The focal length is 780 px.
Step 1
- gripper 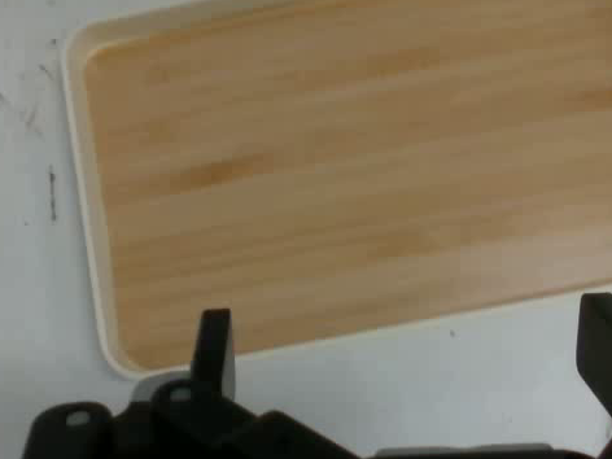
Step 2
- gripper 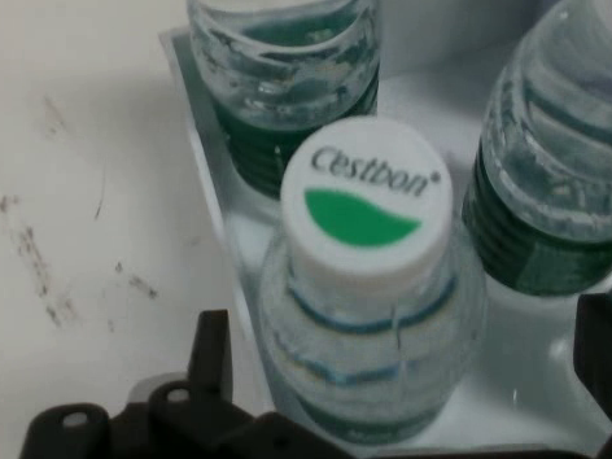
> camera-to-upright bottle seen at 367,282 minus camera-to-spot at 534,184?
-75 mm
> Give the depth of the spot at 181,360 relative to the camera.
320 mm
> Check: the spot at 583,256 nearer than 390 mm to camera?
yep
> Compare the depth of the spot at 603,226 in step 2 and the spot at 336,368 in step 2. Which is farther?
the spot at 603,226 in step 2
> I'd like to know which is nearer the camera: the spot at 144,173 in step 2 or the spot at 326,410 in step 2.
the spot at 326,410 in step 2
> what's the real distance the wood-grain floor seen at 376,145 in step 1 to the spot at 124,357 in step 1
163 mm
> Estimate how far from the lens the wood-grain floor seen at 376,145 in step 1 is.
397 mm
